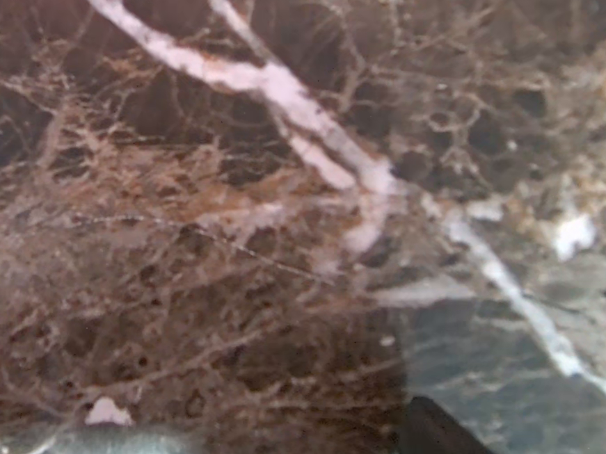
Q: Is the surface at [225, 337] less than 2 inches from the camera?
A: Nope
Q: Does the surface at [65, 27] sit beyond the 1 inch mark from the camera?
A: Yep
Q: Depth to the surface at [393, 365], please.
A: 4.3 inches
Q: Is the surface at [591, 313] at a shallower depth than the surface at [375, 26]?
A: Nope
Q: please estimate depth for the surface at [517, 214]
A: 4.4 inches
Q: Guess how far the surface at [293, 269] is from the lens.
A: 4.0 inches
